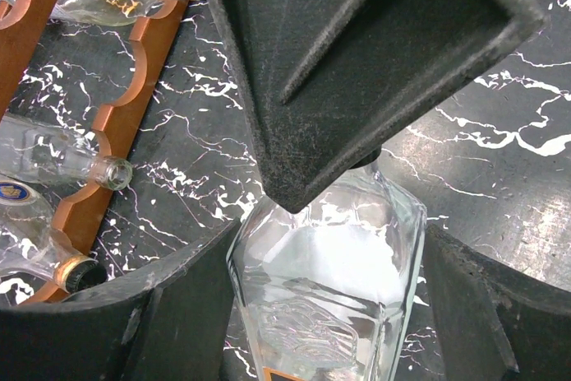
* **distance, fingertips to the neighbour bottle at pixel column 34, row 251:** 32.6 cm
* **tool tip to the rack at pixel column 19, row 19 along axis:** 16.8 cm
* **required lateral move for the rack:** Left
